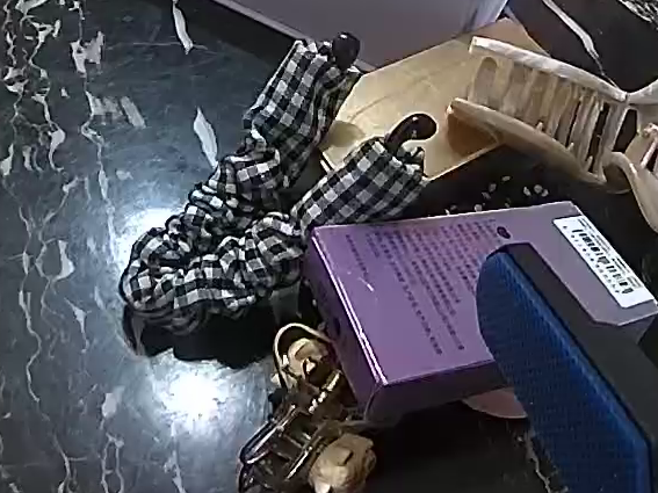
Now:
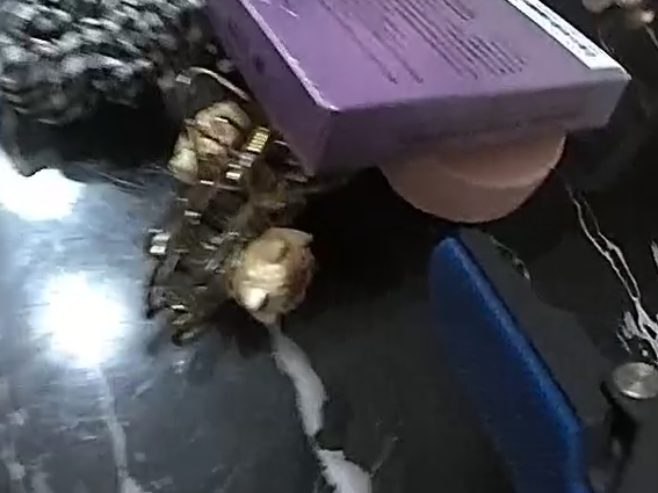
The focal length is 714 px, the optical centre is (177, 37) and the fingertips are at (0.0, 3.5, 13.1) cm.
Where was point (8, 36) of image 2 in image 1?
[138, 264]
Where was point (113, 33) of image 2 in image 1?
[224, 270]
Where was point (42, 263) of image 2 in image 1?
[160, 443]
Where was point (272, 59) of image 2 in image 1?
[346, 329]
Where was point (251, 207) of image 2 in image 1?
[326, 423]
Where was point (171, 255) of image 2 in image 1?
[260, 452]
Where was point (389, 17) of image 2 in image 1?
[449, 280]
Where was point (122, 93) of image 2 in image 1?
[232, 314]
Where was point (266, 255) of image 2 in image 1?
[335, 459]
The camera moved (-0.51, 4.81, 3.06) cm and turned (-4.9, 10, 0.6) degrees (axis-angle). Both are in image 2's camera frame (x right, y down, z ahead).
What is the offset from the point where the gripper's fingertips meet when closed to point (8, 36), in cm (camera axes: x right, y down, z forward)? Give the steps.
In image 1: (138, 264)
Lens distortion: small
Without the rotation = (138, 264) rotated by (4.9, -10, -0.6) degrees = (15, 204)
Disparity in y = 204 - 36 = 168 px
Pixels from centre = 204 - 37 = 167 px
Depth = (focal length * move down - pixels from centre * move ahead) / disparity = (714 * 4.81 - 167 * 3.06) / 168 = (3434.34 - 511.02) / 168 = 2923.32 / 168 = 17.4 cm
Right of the camera = (x - centre x) * depth / focal length = (8 - 177) * 17.4 / 714 = -4.1 cm
Down from the camera = (y - centre y) * depth / focal length = (36 - 37) * 17.4 / 714 = 0.0 cm
Offset = (right, down, depth) - fingertips = (-4.1, 0.0, 17.4) - (0.0, 3.5, 13.1) = (-4.1, -3.5, 4.3) cm
Between the fingers? no
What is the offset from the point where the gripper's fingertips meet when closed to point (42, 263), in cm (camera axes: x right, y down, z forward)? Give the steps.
In image 1: (160, 443)
Lens distortion: too large to triangulate
Depth by eye: about 14.8 cm
Right of the camera: about -2.9 cm
Down from the camera: about 4.9 cm
Offset = (right, down, depth) - fingertips = (-2.9, 4.9, 14.8) - (0.0, 3.5, 13.1) = (-2.9, 1.4, 1.7) cm
Between the fingers? no
